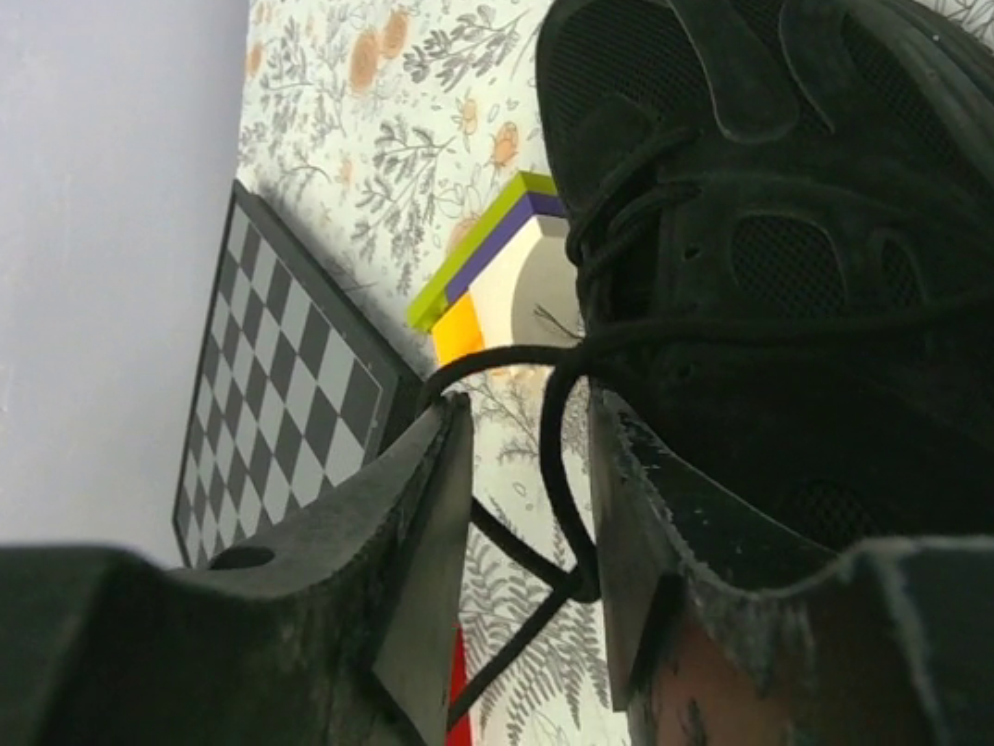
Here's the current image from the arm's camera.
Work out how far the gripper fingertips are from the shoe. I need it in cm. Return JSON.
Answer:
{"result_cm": 7.1}
